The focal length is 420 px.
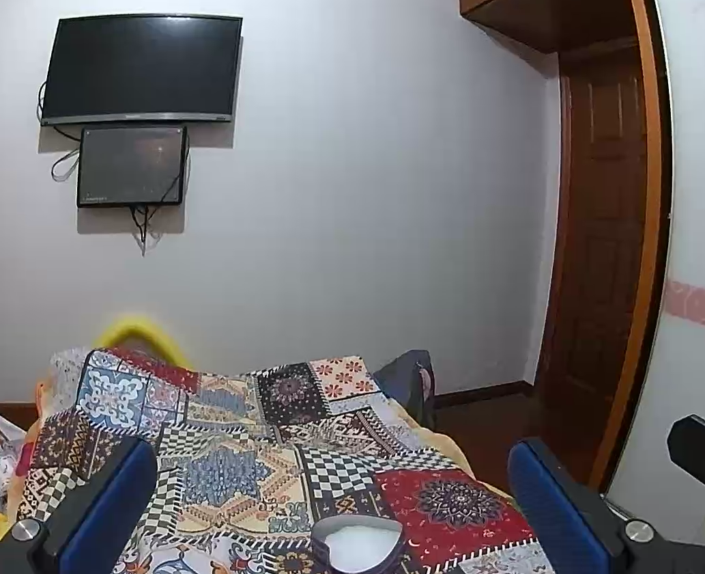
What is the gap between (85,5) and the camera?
3.664 feet

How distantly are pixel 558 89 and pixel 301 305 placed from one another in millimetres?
1879

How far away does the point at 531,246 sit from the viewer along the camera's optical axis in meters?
2.18

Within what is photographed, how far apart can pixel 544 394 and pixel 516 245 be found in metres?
0.86

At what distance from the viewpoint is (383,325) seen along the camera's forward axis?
6.144ft

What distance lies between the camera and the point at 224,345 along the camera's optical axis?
159.6 centimetres

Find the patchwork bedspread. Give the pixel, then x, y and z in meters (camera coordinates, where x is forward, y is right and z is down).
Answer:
(222, 565), at (0.332, -0.126, 0.272)

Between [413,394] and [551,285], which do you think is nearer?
[413,394]

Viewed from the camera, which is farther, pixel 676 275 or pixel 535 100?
pixel 535 100

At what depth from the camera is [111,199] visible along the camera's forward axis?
4.168 ft

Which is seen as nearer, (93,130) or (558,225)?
(93,130)

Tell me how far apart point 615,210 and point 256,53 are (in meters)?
1.76

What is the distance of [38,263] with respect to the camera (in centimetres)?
124.2

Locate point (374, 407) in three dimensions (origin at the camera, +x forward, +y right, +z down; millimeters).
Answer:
(893, 49, 263)

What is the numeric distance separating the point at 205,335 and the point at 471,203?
4.448ft

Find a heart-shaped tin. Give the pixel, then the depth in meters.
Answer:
(357, 553), 0.365 meters

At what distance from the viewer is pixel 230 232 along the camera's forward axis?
60.39 inches

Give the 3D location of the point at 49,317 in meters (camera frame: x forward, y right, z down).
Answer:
(1.286, -1.144, 0.092)

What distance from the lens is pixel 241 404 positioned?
0.89 metres
